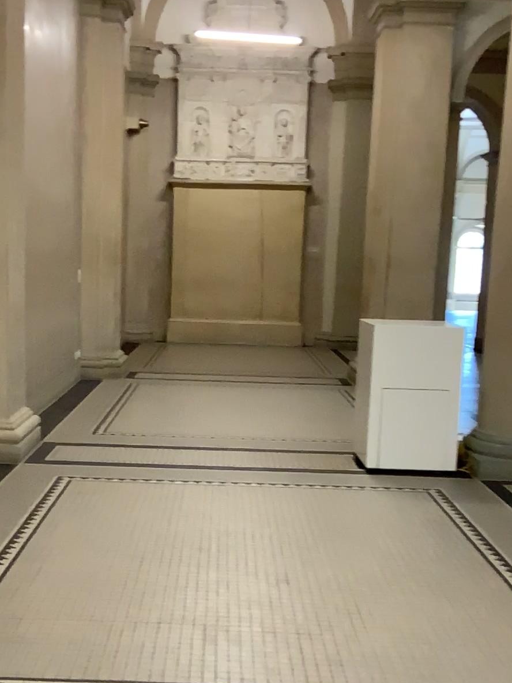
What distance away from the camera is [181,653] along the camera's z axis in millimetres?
3179

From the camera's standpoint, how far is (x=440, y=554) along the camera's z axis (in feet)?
14.6

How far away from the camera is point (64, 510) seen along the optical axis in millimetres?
4838

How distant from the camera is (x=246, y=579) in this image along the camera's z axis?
3.95 metres

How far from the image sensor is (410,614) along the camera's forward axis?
3651 millimetres
